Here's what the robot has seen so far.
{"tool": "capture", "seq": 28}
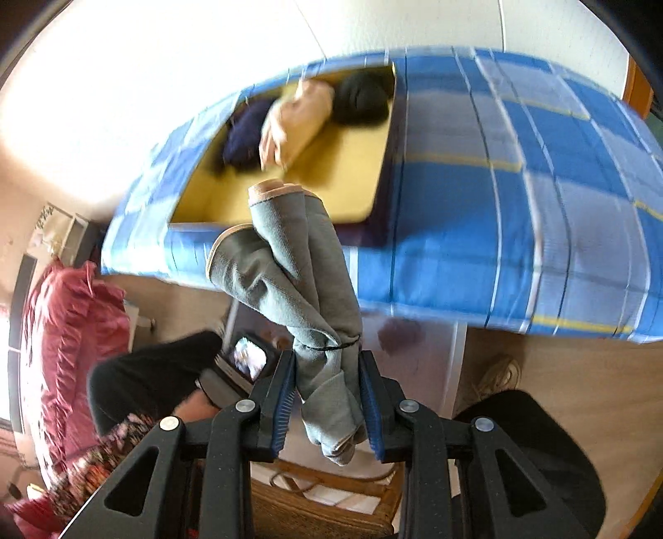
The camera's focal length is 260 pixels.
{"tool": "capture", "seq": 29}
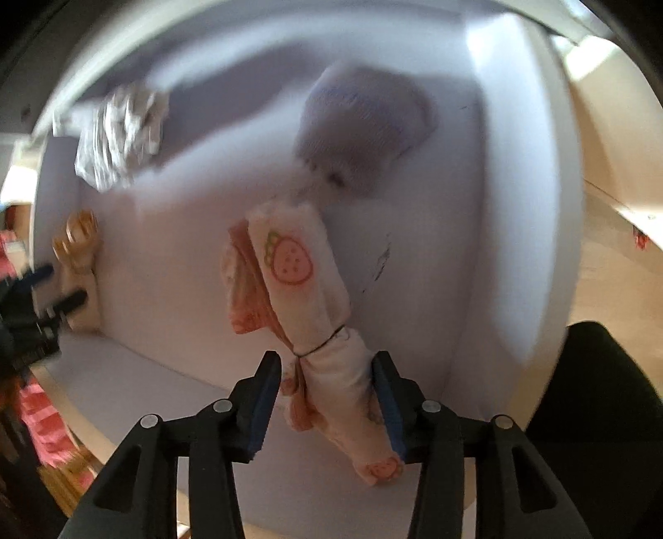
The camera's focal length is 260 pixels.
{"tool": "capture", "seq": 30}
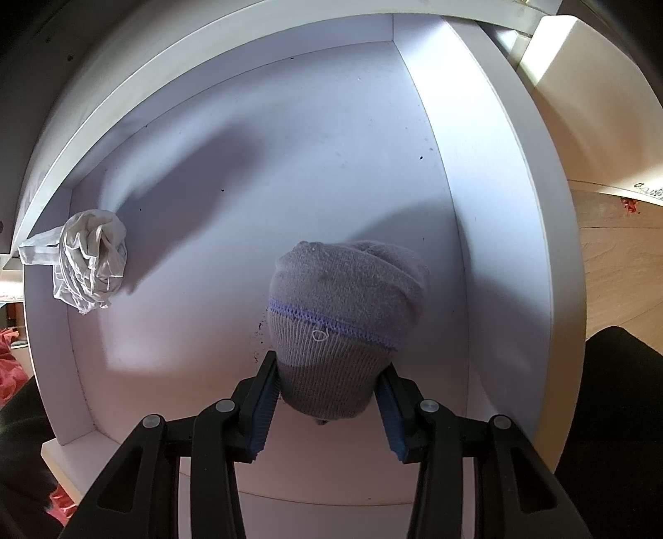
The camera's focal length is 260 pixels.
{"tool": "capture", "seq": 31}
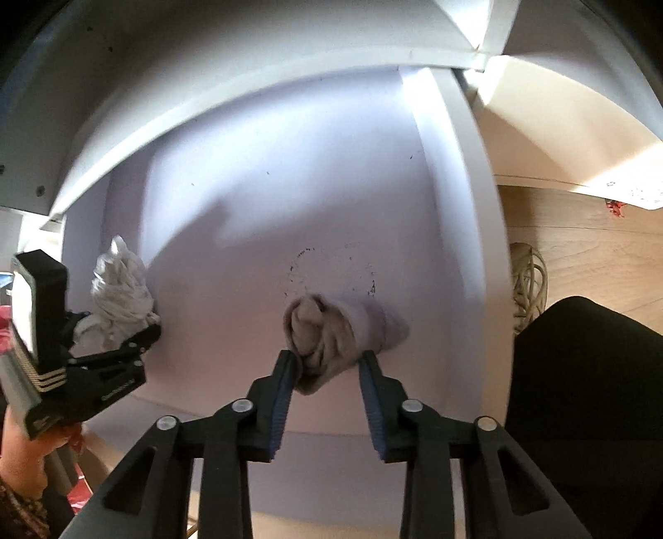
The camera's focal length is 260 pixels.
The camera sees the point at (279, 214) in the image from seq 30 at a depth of 14.9cm.
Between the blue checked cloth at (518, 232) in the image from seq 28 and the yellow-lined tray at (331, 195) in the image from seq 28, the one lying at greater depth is the yellow-lined tray.
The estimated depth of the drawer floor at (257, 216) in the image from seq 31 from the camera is 20.8cm.
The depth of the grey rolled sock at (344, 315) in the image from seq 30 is 8.6cm.
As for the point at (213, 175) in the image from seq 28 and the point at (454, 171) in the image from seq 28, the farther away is the point at (213, 175) in the image from seq 28.
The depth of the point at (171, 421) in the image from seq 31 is 6.4cm.
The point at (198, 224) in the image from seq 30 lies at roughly 16.1cm from the camera.
